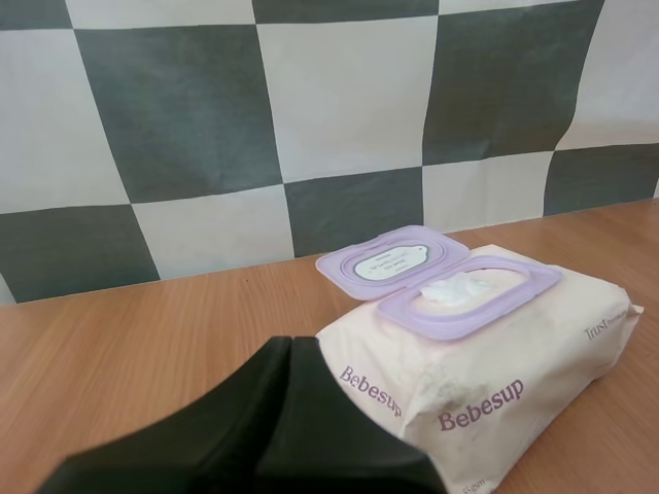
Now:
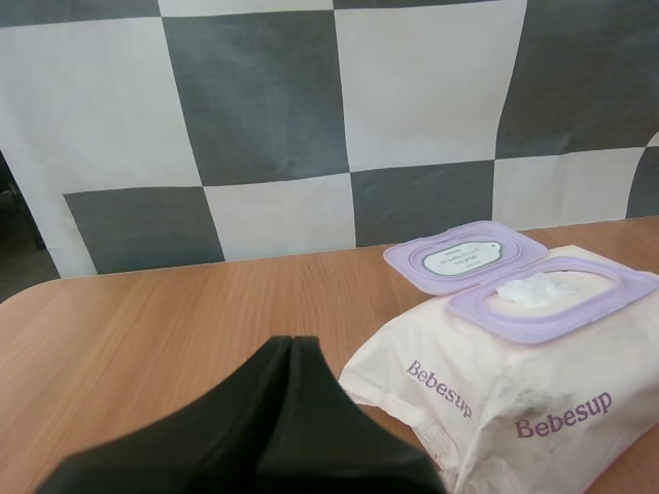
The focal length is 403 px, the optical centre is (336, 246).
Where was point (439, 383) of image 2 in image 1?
[370, 386]
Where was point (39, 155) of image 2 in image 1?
out of view
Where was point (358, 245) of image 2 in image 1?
[296, 255]
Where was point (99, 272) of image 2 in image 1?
[18, 300]
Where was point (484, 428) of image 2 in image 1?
[408, 425]
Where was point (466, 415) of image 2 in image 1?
[397, 414]
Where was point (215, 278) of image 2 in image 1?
[149, 298]
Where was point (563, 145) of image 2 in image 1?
[483, 151]
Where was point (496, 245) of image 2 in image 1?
[423, 248]
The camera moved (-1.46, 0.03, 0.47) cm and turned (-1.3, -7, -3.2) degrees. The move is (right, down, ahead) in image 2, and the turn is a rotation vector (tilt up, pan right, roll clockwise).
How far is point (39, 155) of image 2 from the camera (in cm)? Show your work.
Match in image 1: out of view, so can't triangulate
Estimated depth ≈ 41.0 cm
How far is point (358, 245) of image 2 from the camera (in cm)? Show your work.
Match in image 1: (296, 255)
Lens distortion: small
With the camera's turn undone = (296, 255) rotated by (1.3, 7, 3.2) degrees = (345, 245)
Disparity in x = 345 - 358 = -13 px
Pixels from centre = 345 - 336 = 9 px
Depth = (focal length · move right - pixels from centre · move ahead) / disparity = (403 · (-1.46) - 9 · 0.47) / (-13) = (-588.38 - 4.23) / (-13) = -592.61 / (-13) = 45.6 cm
